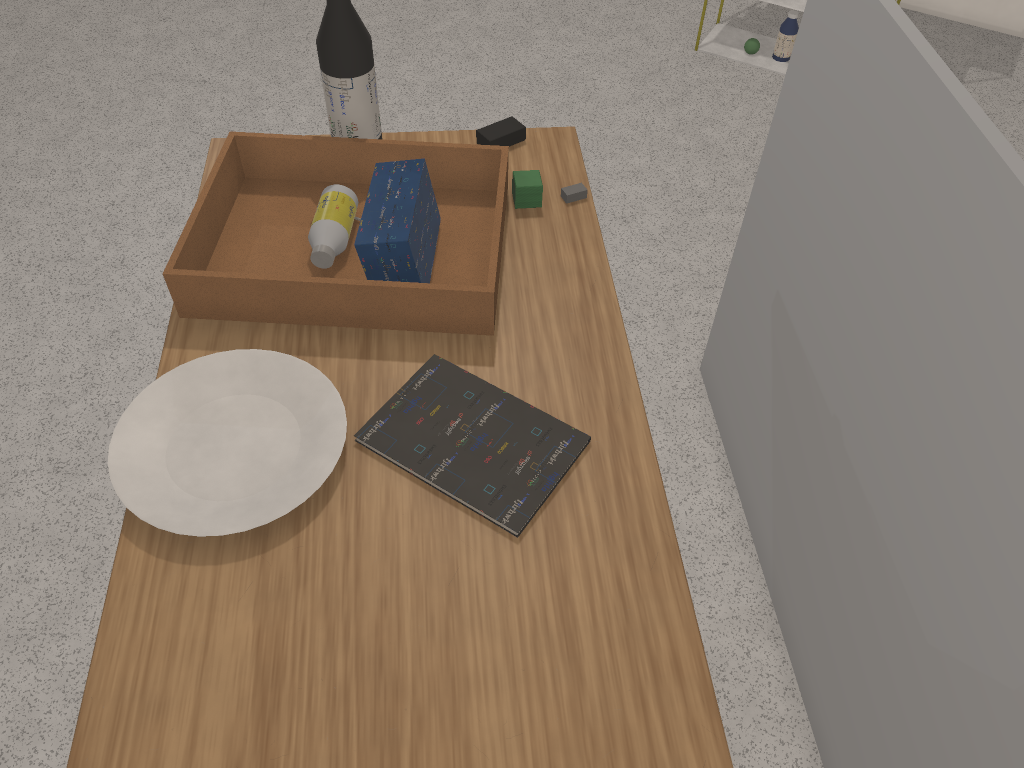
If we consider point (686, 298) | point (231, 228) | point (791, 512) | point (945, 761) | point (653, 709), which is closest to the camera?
point (653, 709)

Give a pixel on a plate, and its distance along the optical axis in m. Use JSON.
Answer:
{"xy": [227, 442], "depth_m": 0.954}

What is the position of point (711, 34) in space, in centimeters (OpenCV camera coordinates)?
(67.1, -117.5, 286.5)

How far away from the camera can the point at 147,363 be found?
1873 millimetres

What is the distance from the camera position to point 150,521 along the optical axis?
864 mm

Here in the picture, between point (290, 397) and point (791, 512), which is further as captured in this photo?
point (791, 512)

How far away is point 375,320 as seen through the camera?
1066 millimetres

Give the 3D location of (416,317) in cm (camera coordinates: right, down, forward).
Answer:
(-11.9, -8.3, 105.8)

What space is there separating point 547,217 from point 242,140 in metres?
0.450

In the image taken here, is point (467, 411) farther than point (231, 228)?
No

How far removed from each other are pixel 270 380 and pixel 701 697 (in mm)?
588

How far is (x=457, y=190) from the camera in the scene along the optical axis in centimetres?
126.0

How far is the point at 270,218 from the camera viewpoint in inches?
47.56

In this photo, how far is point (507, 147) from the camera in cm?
121.0

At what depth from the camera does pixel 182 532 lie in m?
0.857

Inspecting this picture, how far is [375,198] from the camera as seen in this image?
1.081 meters

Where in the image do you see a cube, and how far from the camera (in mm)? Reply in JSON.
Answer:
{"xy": [527, 189], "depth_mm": 1214}

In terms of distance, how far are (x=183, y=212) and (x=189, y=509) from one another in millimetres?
1527

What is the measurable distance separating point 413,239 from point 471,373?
7.10 inches
